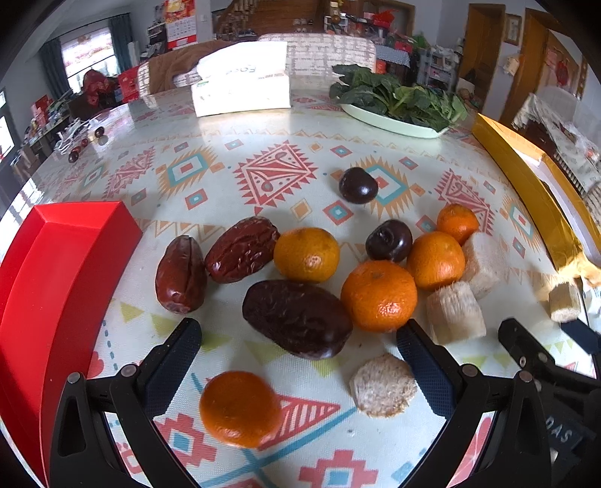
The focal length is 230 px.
To pick up the dark date seen at (301,317), how wide is it across (millimeters)?
=> Something like 30mm.
How far is the dark date seen at (301,317) from where the picture was taken (millimeters)?
=> Maybe 90mm.
Along the viewing direction, how far away is the orange seen at (378,295) (millimeters)?
=> It's 94mm away.
